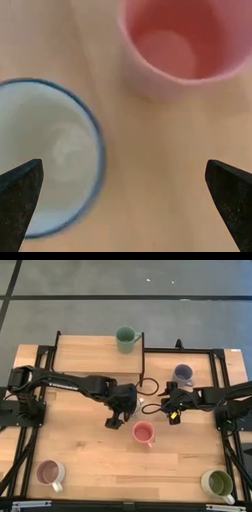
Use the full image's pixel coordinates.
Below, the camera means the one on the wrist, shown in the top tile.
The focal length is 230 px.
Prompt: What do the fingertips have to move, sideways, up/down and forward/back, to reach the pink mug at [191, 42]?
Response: Right by 76 millimeters; up by 59 millimeters; forward by 137 millimeters.

